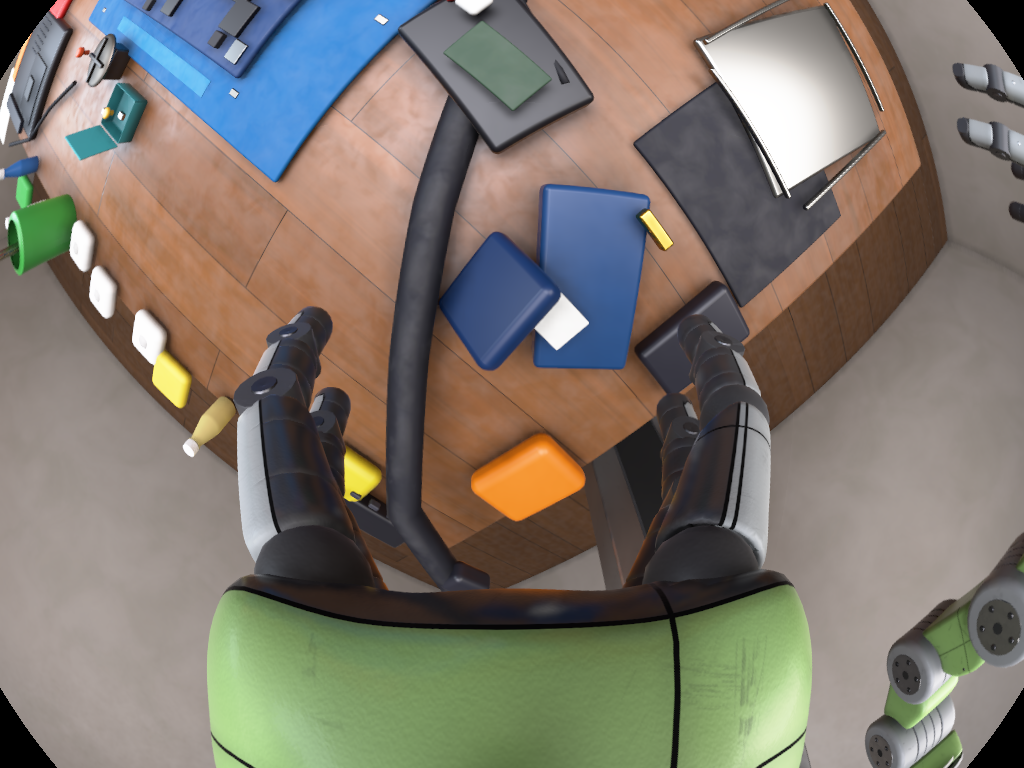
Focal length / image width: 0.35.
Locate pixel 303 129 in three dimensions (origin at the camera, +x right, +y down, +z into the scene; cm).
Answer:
(-24.9, -30.4, 30.1)

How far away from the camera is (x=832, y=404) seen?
135.0 centimetres

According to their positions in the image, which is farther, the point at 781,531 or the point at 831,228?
the point at 781,531

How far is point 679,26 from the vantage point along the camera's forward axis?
0.245 metres

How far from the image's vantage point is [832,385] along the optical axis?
1399 mm

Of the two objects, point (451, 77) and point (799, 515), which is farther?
point (799, 515)

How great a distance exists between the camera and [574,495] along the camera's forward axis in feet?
5.793

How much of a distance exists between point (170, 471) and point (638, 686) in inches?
92.68

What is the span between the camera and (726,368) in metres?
0.087

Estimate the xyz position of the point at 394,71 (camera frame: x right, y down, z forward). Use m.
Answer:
(-0.135, -0.358, 0.285)

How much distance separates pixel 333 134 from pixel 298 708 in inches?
19.15

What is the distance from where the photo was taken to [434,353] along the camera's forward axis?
481 millimetres

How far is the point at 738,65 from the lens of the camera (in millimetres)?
255

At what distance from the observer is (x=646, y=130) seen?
0.329m

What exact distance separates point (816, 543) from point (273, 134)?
205.7cm

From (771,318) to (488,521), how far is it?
2.063 ft

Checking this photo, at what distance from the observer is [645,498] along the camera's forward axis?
710mm

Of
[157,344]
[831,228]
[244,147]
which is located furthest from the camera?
[157,344]

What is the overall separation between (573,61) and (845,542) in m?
1.823

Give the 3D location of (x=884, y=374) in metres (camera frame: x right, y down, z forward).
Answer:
(1.933, -0.049, 1.139)

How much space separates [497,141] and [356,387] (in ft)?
1.276

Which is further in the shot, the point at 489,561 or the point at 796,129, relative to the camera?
the point at 489,561

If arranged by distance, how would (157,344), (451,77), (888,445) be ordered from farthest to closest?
(888,445)
(157,344)
(451,77)
